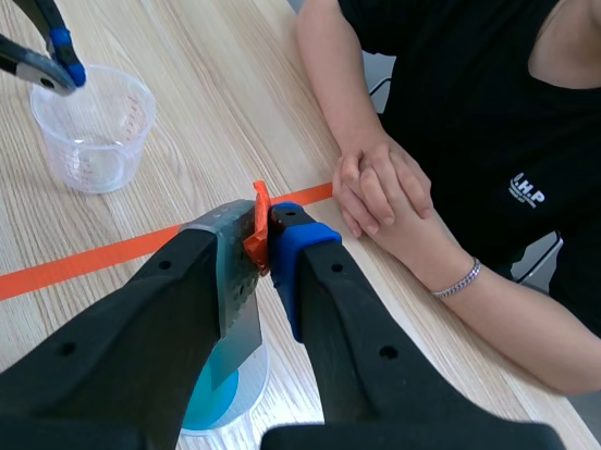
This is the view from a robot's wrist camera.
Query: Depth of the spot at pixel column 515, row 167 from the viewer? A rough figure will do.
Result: It's 537mm away.
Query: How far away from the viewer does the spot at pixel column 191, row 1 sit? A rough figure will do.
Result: I'd estimate 593mm.
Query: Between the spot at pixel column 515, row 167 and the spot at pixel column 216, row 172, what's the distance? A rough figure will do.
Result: Estimated: 374mm.
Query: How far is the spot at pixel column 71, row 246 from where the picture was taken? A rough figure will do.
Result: Depth: 368mm.
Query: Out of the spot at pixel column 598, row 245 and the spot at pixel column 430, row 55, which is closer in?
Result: The closer one is the spot at pixel column 598, row 245.
